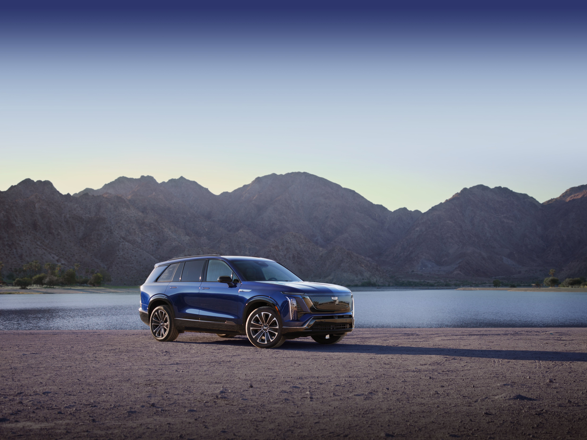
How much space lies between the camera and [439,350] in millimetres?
11728

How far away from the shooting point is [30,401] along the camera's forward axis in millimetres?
6704

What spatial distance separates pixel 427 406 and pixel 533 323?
84.2ft

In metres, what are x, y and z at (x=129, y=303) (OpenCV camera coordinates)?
(-16.78, 8.54, 55.55)

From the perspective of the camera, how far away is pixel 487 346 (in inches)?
492

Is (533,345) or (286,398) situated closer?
(286,398)

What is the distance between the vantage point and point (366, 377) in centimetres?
838

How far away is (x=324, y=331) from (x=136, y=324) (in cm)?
1597

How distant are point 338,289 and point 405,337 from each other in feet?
11.8

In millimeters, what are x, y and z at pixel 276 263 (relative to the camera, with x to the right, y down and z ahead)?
(-441, 1116, 13812)

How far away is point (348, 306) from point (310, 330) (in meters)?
1.31

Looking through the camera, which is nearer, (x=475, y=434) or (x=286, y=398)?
(x=475, y=434)

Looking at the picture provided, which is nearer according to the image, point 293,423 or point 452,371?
point 293,423

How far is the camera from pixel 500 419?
5942mm

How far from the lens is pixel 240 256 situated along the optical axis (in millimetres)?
13288

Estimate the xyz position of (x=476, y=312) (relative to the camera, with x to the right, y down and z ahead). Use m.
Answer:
(14.18, 7.15, 42.04)

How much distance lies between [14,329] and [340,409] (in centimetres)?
2047

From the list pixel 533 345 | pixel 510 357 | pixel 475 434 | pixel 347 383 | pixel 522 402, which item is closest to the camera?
pixel 475 434

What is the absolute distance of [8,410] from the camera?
6250mm

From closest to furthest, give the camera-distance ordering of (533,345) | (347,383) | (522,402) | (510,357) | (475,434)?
(475,434), (522,402), (347,383), (510,357), (533,345)

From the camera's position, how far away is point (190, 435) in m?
5.30

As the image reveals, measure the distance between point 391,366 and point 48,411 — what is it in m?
5.52

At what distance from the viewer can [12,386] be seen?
767cm
